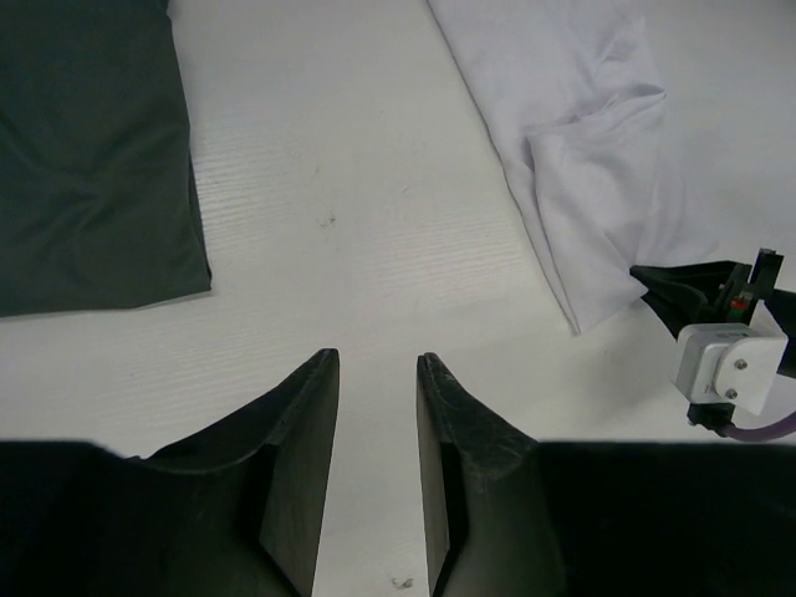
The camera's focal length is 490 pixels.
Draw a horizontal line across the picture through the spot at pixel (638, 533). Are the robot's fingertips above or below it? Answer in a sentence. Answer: In the picture, the robot's fingertips are above the spot at pixel (638, 533).
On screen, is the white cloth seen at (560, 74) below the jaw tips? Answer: No.
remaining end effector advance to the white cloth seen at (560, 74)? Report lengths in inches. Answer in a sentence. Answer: The forward offset of the white cloth seen at (560, 74) from the gripper's fingertips along the approach axis is 12.9in.
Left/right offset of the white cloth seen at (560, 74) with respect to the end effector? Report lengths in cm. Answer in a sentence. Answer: Lining my fingers up with the white cloth seen at (560, 74) takes a sideways move of 14.4cm to the right.
